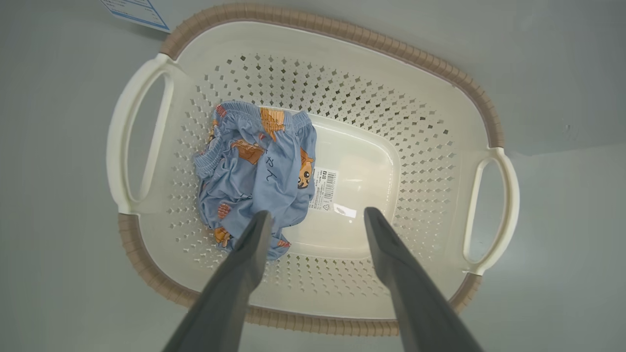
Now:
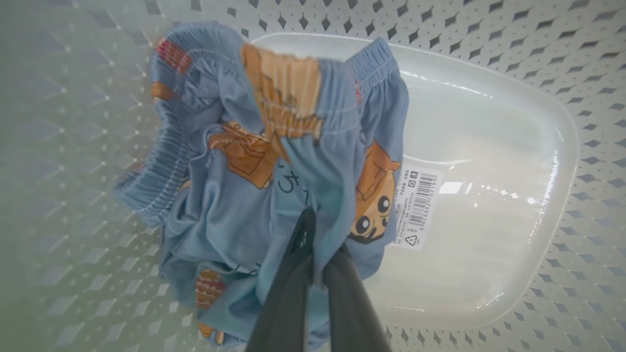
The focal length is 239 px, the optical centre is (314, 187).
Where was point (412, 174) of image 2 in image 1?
[323, 172]
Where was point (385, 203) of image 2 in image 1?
[307, 174]
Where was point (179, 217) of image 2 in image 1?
[218, 173]
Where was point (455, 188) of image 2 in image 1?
[347, 179]
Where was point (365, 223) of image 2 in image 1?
[298, 179]
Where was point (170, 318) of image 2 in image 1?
[202, 230]
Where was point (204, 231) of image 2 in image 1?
[229, 178]
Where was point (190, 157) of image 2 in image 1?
[223, 150]
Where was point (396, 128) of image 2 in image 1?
[311, 145]
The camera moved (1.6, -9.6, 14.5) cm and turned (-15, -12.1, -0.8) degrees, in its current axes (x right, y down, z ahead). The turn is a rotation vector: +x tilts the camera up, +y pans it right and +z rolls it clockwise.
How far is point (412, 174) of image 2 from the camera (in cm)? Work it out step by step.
In image 1: (323, 172)
Lens distortion: small
With the camera's turn undone = (323, 172) rotated by (15, 12.1, 0.8) degrees = (378, 105)
Parallax in y = 105 - 174 = -69 px
Pixels from centre = 105 - 187 = -82 px
Depth = (focal length * move down - pixels from centre * move ahead) / parallax = (239 * (-9.6) - (-82) * 14.5) / (-69) = (-2294.4 - (-1189)) / (-69) = -1105.4 / (-69) = 16.0 cm
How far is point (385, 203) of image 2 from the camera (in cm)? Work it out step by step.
In image 1: (307, 174)
Lens distortion: small
With the camera's turn undone = (307, 174) rotated by (15, 12.1, 0.8) degrees = (360, 108)
Parallax in y = 108 - 203 = -95 px
Pixels from centre = 108 - 187 = -79 px
Depth = (focal length * move down - pixels from centre * move ahead) / parallax = (239 * (-9.6) - (-79) * 14.5) / (-95) = (-2294.4 - (-1145.5)) / (-95) = -1148.9 / (-95) = 12.1 cm
